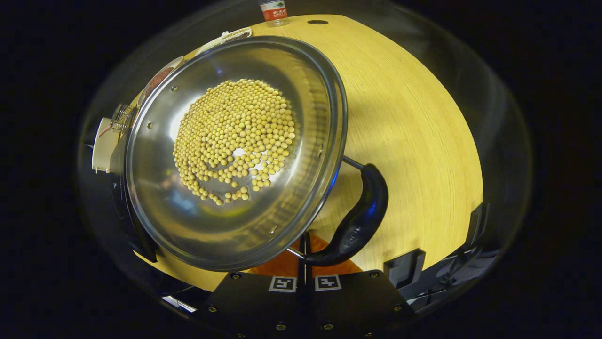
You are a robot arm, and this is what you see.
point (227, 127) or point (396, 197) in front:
point (396, 197)
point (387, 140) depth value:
143mm
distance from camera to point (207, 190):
153mm
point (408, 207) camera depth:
130mm
